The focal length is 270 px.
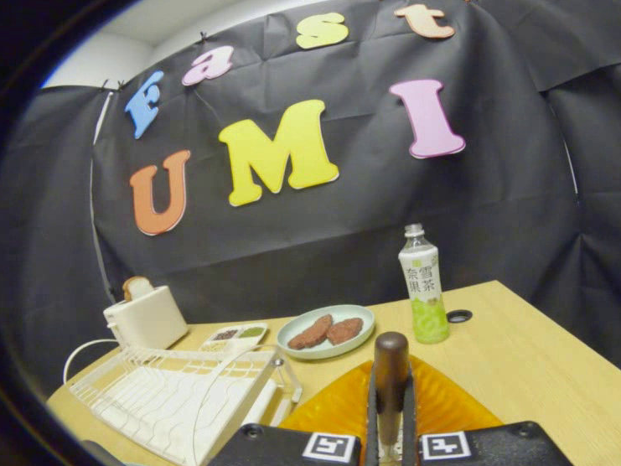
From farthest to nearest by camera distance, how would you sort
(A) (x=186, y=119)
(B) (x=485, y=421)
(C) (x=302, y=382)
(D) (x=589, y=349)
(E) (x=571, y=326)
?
1. (A) (x=186, y=119)
2. (E) (x=571, y=326)
3. (C) (x=302, y=382)
4. (D) (x=589, y=349)
5. (B) (x=485, y=421)

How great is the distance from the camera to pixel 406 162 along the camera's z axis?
0.681m

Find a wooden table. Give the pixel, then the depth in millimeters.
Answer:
[535,373], 196 millimeters

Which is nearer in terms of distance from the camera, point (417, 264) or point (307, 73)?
point (417, 264)

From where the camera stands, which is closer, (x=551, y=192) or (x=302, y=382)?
(x=302, y=382)

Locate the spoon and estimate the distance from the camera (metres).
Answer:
(390, 390), 0.095 metres

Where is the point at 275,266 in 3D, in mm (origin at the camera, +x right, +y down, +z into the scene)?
(-105, 107, 781)

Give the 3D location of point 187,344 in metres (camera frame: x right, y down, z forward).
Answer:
(-0.358, 0.318, 0.611)

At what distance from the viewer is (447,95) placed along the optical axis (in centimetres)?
63.7

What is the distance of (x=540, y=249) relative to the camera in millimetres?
581

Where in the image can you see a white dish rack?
(175, 394)

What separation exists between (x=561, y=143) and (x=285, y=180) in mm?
882

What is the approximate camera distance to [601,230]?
0.412m

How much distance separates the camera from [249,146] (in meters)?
0.797

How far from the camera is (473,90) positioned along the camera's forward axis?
0.615 metres

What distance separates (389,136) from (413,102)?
15.1cm

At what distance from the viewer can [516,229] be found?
60.4cm

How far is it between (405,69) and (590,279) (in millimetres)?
978

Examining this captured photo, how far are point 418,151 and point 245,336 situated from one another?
70.3 centimetres

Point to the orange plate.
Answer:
(443,406)

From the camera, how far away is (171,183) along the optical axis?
872 millimetres
